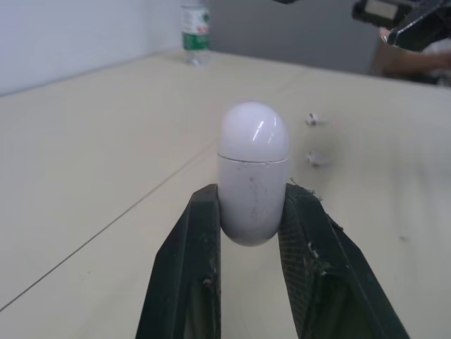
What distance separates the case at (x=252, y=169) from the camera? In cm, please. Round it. 7 centimetres
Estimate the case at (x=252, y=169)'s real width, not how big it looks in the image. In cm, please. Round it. 2 centimetres
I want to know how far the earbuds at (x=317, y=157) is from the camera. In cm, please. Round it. 32 centimetres
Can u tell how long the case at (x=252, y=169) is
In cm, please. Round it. 4 centimetres
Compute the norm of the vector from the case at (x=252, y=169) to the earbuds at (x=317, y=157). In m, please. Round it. 0.27 metres
